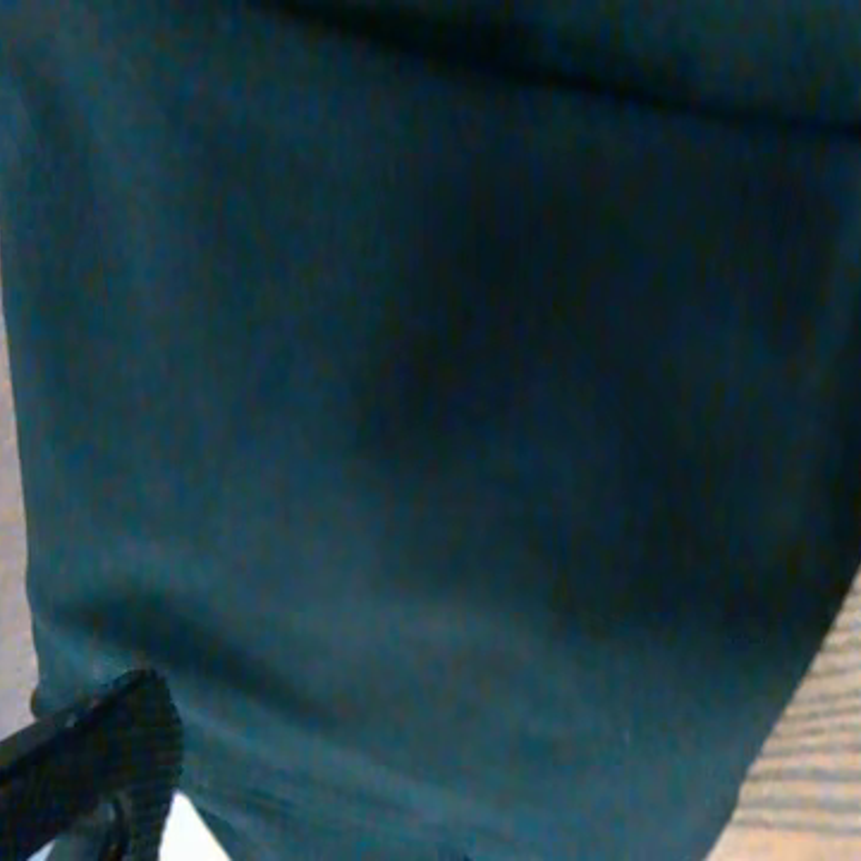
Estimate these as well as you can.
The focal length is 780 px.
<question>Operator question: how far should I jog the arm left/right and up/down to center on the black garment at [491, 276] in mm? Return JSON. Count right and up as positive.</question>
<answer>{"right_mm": -9, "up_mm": 41}</answer>
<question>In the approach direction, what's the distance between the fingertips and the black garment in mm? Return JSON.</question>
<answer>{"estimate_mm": 54}</answer>
